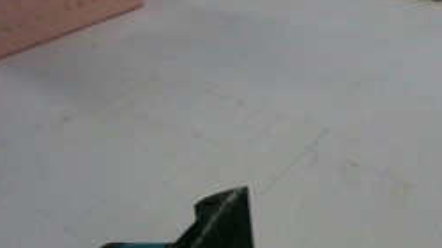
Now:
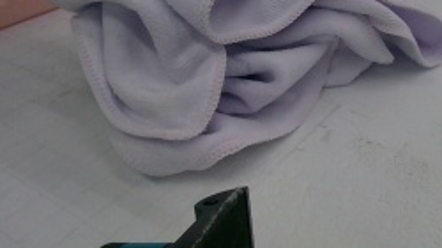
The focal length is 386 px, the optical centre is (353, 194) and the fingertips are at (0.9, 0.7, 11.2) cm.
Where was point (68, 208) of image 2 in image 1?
[70, 228]
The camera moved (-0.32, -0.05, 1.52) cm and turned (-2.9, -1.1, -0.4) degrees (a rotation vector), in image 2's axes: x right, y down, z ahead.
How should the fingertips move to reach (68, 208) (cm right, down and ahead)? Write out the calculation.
Match in image 1: (70, 228)
Lens distortion: small
Corrected for the turn = (70, 228) rotated by (2.9, 1.1, 0.4) degrees = (82, 206)
Shift in x = 82 - 68 = 14 px
Pixels from centre = 82 - 353 = -271 px
Depth = (focal length × move right - pixels from centre × move ahead) / shift = (386 × (-0.32) - (-271) × 1.52) / 14 = (-123.52 - (-411.92)) / 14 = 288.4 / 14 = 20.6 cm
Right of the camera ≈ -15.4 cm
Down from the camera ≈ 0.7 cm
From the fingertips = (right, down, depth) - fingertips = (-15.4, 0.7, 20.6) - (0.9, 0.7, 11.2) = (-16.3, 0.0, 9.4) cm
Would the fingertips close on that exact spot? no
